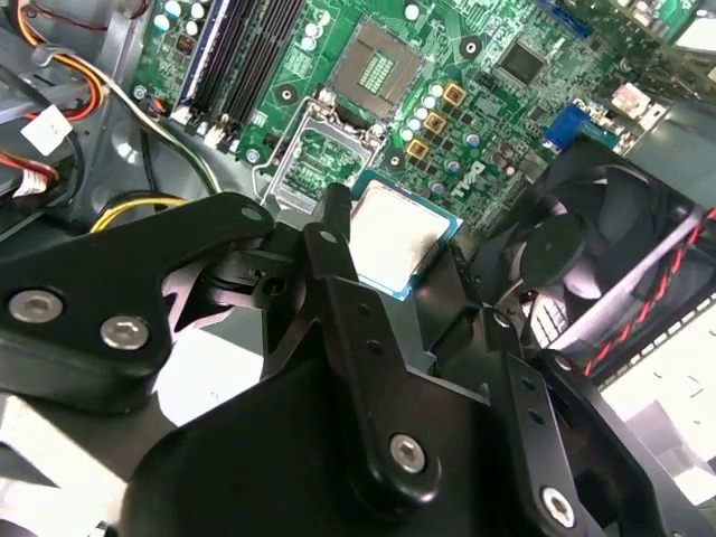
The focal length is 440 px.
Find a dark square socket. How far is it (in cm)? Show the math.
Location: (377, 69)
Edge pixels: (357, 104), (395, 37)
Size in pixels = √((395 − 357)² + (104 − 37)²) = 77 px
Actual size ≈ 4.0 cm
Depth = focal length × actual size / size in pixels = 440 × 4.0 / 77 = 22.9 cm
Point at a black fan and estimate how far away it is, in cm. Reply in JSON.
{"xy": [582, 263], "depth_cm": 17.8}
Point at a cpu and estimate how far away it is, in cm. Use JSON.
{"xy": [399, 234], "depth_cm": 15.0}
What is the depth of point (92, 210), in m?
0.308
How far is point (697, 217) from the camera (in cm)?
13.8
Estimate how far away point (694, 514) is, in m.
0.084
